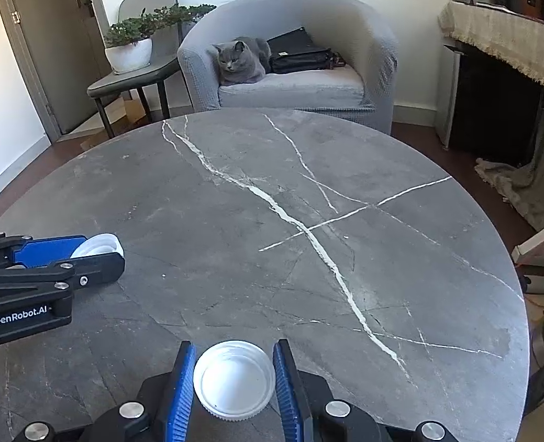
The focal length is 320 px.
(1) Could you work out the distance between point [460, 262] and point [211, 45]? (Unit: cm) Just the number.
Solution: 104.8
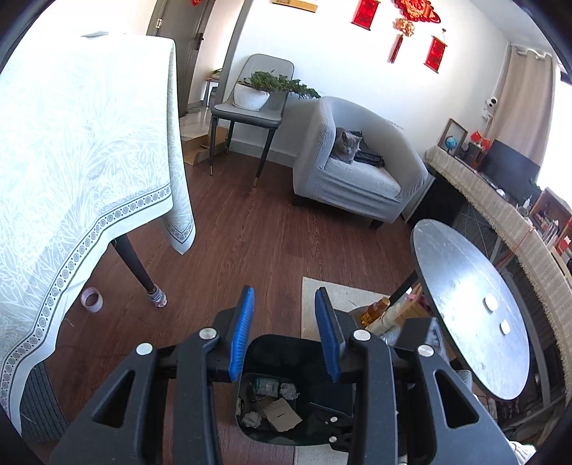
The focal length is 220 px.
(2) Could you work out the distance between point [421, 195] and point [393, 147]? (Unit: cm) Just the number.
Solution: 54.7
